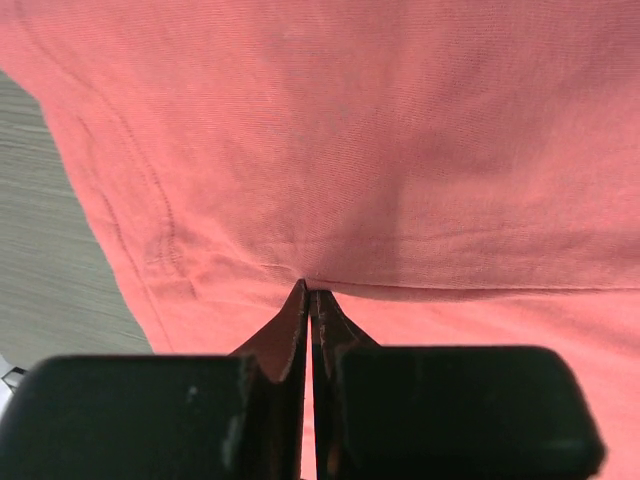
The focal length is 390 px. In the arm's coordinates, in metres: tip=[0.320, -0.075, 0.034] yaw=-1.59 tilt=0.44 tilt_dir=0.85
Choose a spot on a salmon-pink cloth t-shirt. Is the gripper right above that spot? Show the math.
Salmon-pink cloth t-shirt: at (427, 159)
Spot straight below the gripper: (328, 261)
Offset right in the picture: about 0.033 m
Offset up in the picture: about 0.049 m
Picture right, in the arm's axes = (cos(yaw), sin(yaw)) = (cos(-1.59), sin(-1.59)) = (-0.019, -1.000)
Picture up, in the arm's axes = (-sin(yaw), cos(yaw)) = (1.000, -0.019)
Move = offset right * picture right + offset up * picture up = 0.033 * (-0.019, -1.000) + 0.049 * (1.000, -0.019) = (0.048, -0.034) m
New position = tip + move = (0.320, -0.075) + (0.048, -0.034) = (0.368, -0.109) m
Length of the move = sqrt(0.048^2 + (-0.034)^2) = 0.059 m
Lined up (within 0.02 m)? 0.059 >= 0.02, so no
